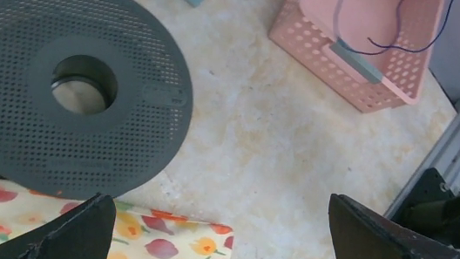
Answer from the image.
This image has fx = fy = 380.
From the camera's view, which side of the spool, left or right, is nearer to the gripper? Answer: right
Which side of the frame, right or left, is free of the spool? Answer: right
